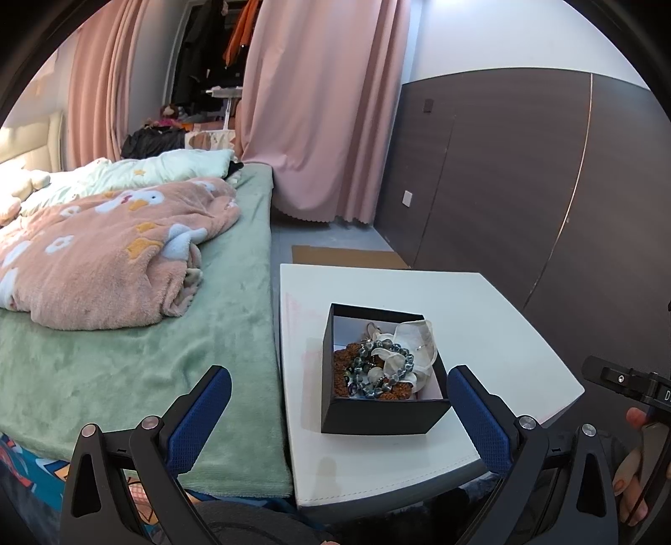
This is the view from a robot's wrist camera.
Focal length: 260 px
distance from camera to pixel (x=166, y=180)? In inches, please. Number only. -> 25.4
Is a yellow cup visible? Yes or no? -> No.
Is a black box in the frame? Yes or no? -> Yes.
